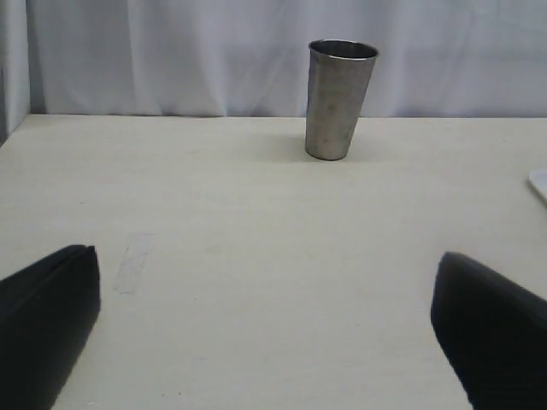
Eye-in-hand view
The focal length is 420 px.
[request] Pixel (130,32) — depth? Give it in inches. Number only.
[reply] 23.7
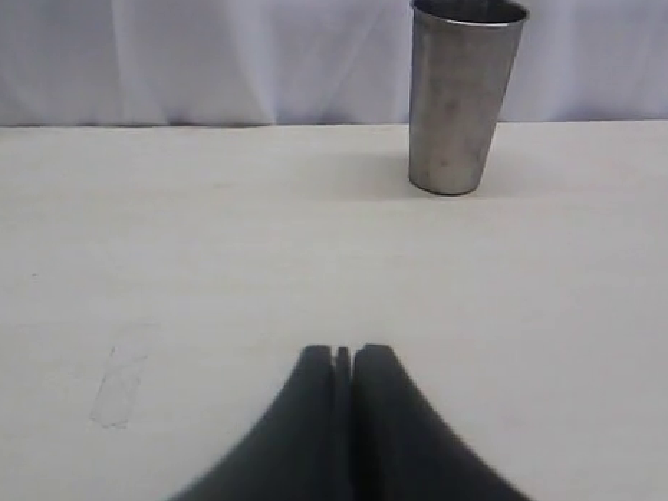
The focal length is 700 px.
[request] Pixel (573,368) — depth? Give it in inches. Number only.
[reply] 15.8
